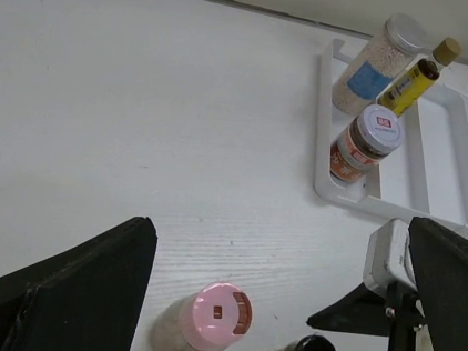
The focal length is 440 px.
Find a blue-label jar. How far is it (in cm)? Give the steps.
Position in the image: (383, 61)
Opposite edges: (337, 106), (418, 24)
Size in pixels = √((418 − 337)² + (106 − 24)²) = 115 px
True size ≈ 15.3 cm
Distance from the camera = focal length × true size ÷ size in pixels = 440 × 15.3 ÷ 115 = 58.5 cm
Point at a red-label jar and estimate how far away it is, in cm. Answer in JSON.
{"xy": [364, 141], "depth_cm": 50.5}
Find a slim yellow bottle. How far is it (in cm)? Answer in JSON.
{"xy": [417, 84], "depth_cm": 60.4}
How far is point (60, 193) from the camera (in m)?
0.40
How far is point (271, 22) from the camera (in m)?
0.65
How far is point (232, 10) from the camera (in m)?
0.62
